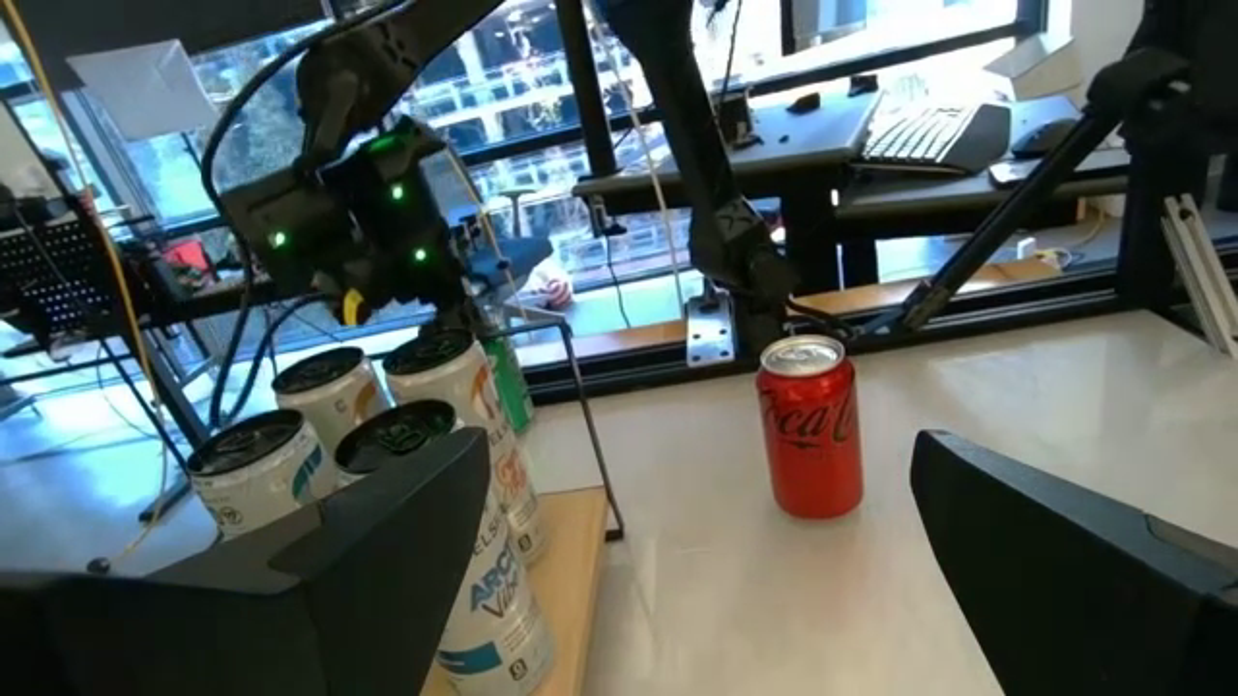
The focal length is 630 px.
Do you know how wide the Coca-Cola can is?
Options: 2.5 inches | 3.8 inches
2.5 inches
How long is the Coca-Cola can in actual size?
Options: 8.4 inches | 5.1 inches
5.1 inches
